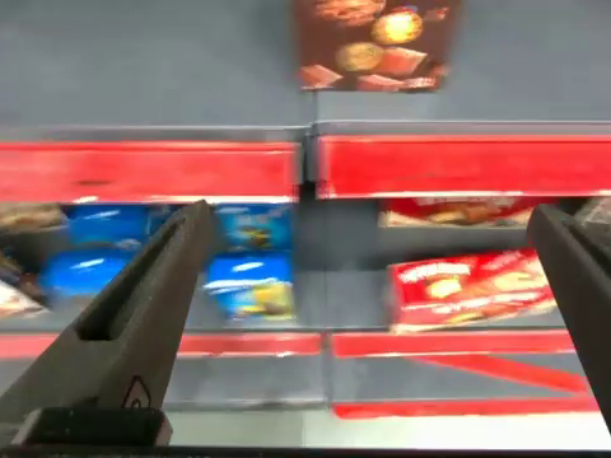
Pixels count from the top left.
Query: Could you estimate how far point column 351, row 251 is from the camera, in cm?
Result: 68.3cm
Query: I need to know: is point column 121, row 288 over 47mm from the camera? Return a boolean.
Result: true
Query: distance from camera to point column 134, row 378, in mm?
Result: 82mm
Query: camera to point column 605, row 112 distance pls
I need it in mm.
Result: 266mm
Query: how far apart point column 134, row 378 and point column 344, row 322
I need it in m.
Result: 0.559m
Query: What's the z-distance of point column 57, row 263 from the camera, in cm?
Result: 54.5cm
